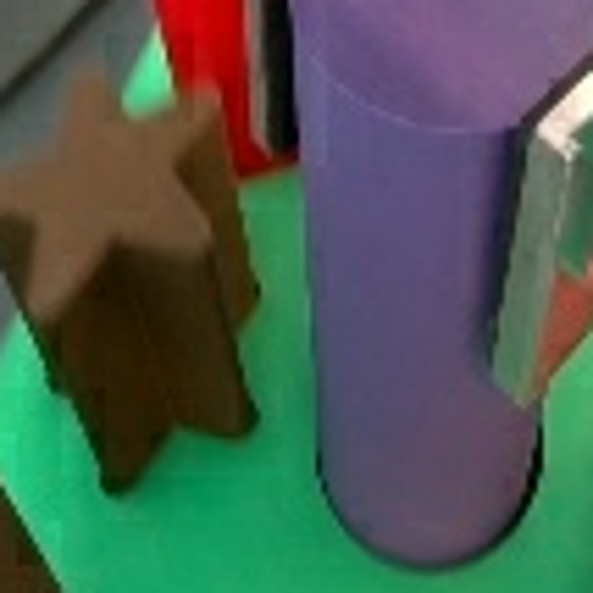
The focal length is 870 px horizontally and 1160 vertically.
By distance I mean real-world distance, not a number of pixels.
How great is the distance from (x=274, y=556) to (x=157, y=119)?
75mm

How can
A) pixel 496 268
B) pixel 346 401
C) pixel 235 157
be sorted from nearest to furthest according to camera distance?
pixel 496 268 → pixel 346 401 → pixel 235 157

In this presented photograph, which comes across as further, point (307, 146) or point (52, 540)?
point (52, 540)

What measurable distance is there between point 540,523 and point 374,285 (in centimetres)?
6.7

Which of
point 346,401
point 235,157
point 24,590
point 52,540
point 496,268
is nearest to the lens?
point 24,590

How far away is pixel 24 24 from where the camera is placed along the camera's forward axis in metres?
0.364

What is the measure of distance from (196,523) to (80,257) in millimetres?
54

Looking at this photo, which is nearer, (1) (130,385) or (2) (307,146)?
(2) (307,146)

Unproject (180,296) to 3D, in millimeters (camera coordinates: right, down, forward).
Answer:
(-23, 0, 177)

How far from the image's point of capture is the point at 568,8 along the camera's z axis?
137 millimetres

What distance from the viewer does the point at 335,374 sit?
0.172 metres

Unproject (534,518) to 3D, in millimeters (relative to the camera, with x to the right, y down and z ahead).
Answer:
(53, 37, 186)

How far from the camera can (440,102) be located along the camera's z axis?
12.7 centimetres

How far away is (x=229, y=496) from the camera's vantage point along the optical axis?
0.199 meters

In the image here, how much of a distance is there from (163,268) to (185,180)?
20 mm

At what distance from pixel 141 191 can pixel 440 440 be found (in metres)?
0.071

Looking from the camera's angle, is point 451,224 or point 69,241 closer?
point 451,224

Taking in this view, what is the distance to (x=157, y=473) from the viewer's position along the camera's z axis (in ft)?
0.671

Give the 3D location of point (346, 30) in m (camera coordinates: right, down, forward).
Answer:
(0.008, -0.030, 0.136)

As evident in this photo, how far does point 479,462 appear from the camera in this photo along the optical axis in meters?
0.174

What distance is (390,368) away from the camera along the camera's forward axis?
0.521 ft

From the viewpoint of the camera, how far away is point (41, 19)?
0.367 metres

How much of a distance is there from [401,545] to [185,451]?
56mm
